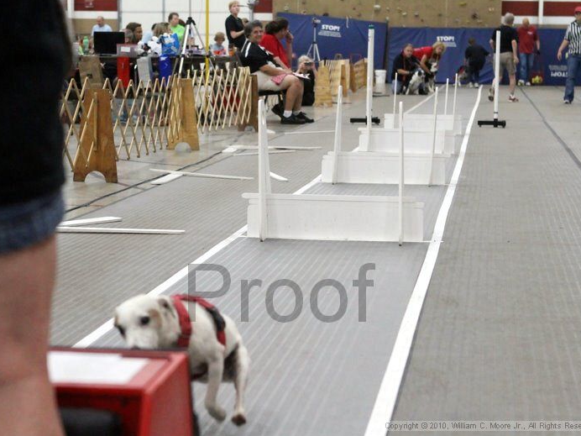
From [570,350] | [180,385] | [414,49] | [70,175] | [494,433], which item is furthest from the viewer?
[414,49]

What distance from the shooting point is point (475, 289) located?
4644mm

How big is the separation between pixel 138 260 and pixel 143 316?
2.79 meters

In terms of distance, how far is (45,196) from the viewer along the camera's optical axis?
1390 mm

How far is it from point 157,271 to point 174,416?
115 inches

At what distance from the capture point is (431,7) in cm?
3080

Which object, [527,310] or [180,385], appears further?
[527,310]

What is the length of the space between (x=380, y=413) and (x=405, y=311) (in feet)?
4.20

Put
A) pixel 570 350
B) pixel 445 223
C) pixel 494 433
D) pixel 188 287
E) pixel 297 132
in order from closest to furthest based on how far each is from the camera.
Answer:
pixel 494 433, pixel 570 350, pixel 188 287, pixel 445 223, pixel 297 132

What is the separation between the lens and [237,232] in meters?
6.11

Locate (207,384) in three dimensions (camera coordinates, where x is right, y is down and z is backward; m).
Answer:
(-0.23, 0.47, -2.71)

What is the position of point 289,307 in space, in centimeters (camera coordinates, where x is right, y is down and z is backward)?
(-1, 40, -430)

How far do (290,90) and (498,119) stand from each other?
3172mm

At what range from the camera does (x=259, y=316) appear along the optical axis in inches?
163

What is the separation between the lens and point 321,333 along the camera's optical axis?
390 centimetres

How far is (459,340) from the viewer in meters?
3.80

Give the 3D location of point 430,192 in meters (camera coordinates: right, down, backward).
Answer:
(1.12, -0.20, -7.75)

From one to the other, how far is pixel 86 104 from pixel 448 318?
534 centimetres

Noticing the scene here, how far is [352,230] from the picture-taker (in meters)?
5.83

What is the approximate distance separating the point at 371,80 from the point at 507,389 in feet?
22.9

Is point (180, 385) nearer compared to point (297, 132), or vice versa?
point (180, 385)

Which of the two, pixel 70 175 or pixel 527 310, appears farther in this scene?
pixel 70 175

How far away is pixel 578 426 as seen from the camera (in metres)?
2.91
